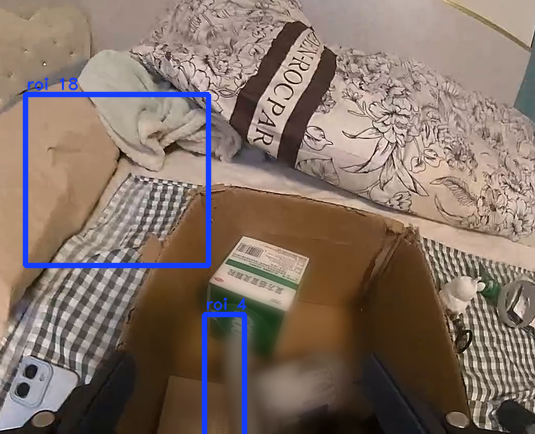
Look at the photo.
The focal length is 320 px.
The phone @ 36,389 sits 0.224 m from the camera.
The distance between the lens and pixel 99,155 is 0.506 m.
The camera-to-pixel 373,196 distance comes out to 0.582 m.
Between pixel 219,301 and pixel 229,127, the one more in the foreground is pixel 219,301.
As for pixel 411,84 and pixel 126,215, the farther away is pixel 411,84.
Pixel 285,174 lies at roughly 0.658 m from the camera.
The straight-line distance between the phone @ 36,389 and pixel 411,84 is 0.877 m.
